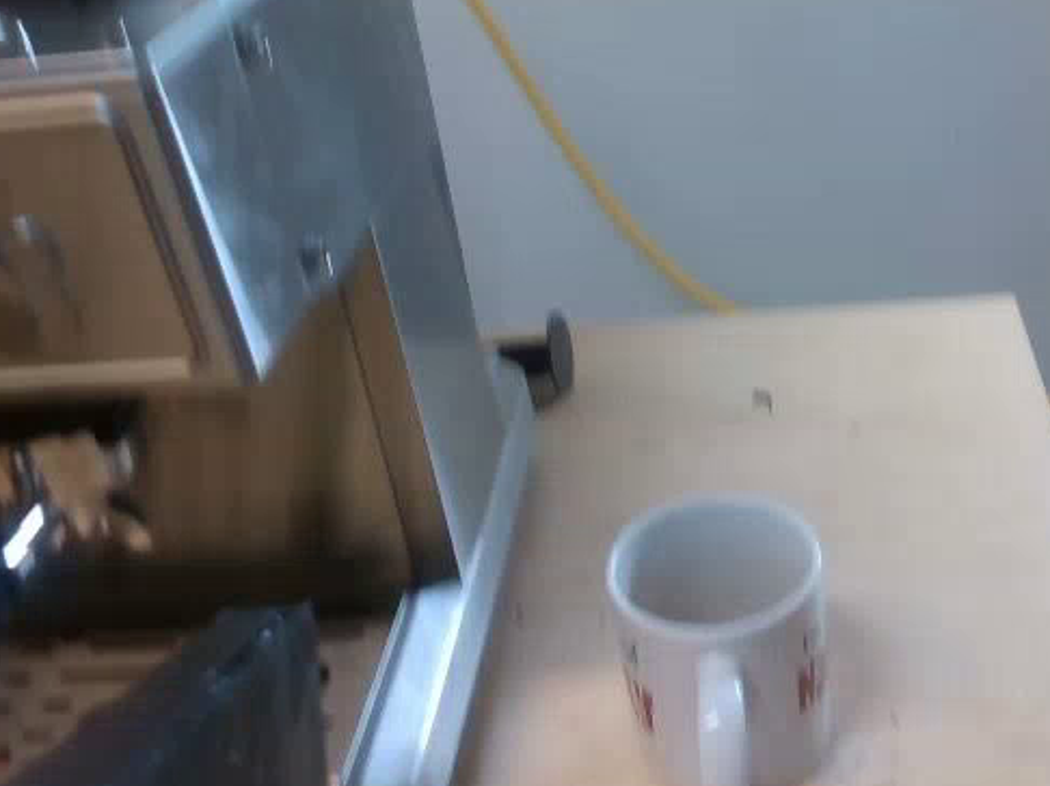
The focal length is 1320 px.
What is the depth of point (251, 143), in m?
0.395
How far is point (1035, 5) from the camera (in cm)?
122.0
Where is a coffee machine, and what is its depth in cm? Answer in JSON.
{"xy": [221, 286], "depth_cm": 36.9}
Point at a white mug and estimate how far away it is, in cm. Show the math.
Position in the image: (716, 577)
Endpoints: (626, 681), (825, 669)
Apparent span = sqrt((825 - 626)^2 + (681 - 669)^2) = 199 px
Real span ≈ 7.5 cm
Distance = focal length * real span / apparent span = 1320 * 7.5 / 199 = 49.7 cm
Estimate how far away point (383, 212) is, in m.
0.517
